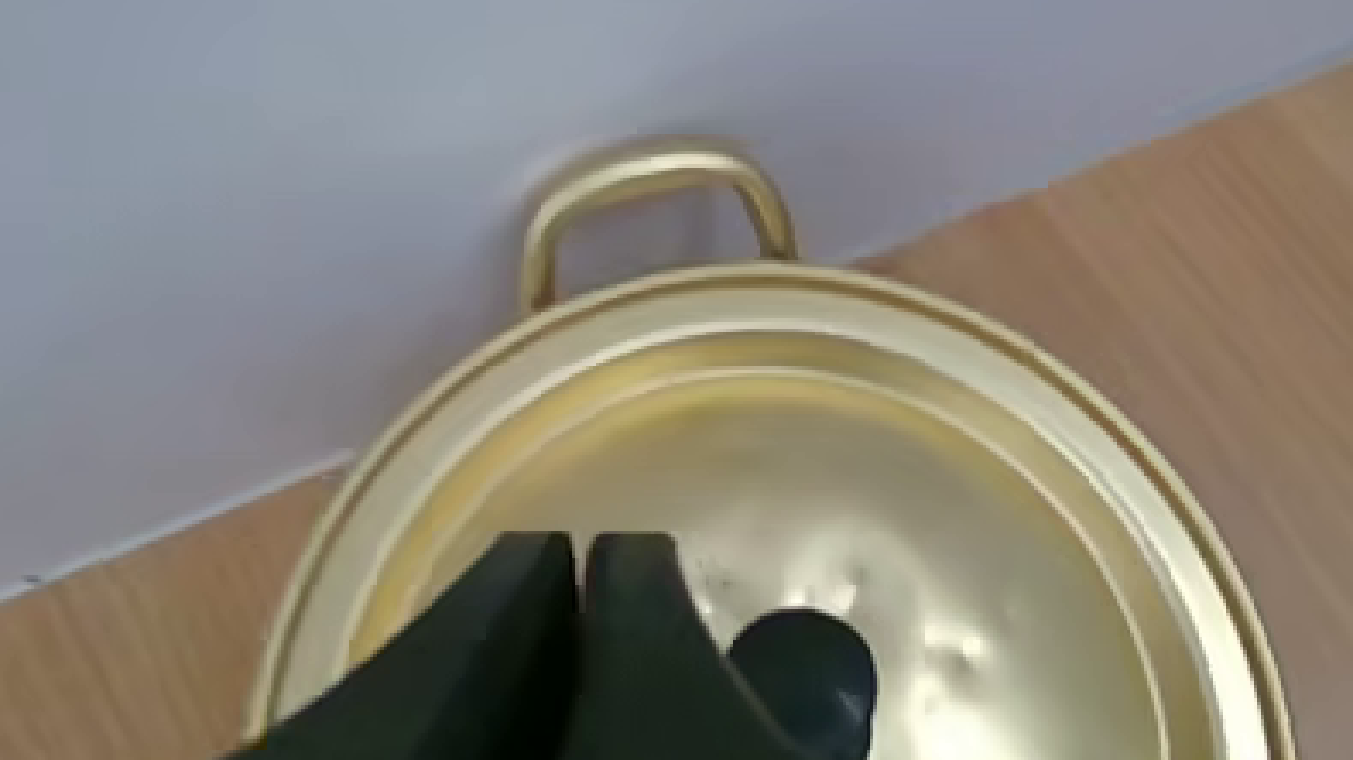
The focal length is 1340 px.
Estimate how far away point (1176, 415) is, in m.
0.334
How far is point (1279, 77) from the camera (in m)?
0.388
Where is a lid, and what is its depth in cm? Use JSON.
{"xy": [854, 453], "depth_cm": 24.8}
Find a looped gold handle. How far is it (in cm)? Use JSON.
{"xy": [649, 169], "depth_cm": 25.0}
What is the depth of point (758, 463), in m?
0.245
